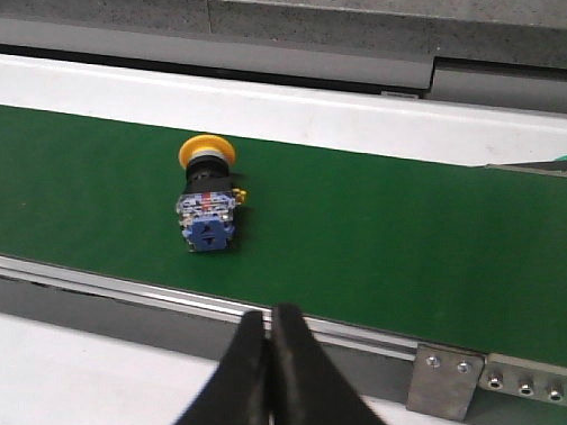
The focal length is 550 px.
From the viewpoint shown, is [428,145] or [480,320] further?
[428,145]

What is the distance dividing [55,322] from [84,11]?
355mm

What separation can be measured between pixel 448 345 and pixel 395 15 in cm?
32.8

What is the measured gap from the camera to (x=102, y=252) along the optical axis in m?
0.35

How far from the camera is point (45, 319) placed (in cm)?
39.7

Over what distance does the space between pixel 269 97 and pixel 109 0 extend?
0.19m

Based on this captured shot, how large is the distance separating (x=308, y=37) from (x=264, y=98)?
0.268 ft

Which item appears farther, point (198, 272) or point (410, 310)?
point (198, 272)

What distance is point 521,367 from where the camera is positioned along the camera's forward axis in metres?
0.29

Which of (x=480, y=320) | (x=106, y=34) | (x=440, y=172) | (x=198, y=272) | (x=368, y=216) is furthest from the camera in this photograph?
(x=106, y=34)

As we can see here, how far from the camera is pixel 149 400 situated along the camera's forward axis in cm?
35.4

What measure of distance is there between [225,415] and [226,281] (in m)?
0.26

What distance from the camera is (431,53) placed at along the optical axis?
0.53m

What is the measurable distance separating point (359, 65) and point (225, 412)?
1.756ft

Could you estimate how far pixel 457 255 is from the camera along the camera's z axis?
341mm

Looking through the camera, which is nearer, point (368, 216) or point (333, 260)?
point (333, 260)

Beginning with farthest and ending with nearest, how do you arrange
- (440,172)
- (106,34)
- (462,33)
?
1. (106,34)
2. (462,33)
3. (440,172)

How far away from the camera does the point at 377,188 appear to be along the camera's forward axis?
0.38m

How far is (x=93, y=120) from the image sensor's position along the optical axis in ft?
1.46

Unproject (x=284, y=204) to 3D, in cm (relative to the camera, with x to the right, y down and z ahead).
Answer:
(0.0, -0.6, 37.5)

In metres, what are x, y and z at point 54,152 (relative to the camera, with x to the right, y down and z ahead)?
(-0.175, -0.046, 0.419)

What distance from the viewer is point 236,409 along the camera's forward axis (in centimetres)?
7.6

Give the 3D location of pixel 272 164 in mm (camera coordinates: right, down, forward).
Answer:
(-8, -35, 404)
